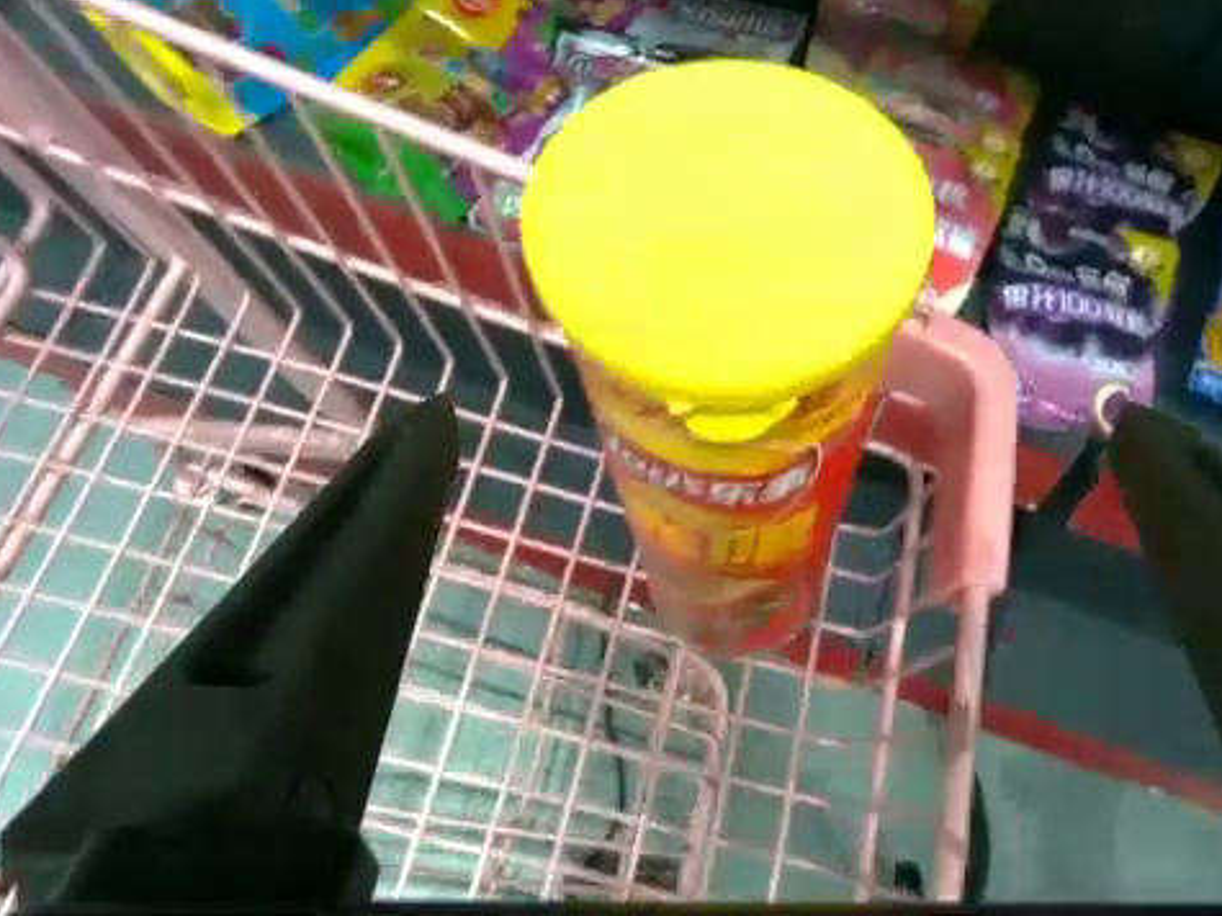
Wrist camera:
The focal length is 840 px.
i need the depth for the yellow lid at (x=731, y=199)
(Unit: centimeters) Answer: It's roughly 14.0 centimeters from the lens.
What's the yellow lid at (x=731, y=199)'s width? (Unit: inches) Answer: Best guess: 2.7 inches.
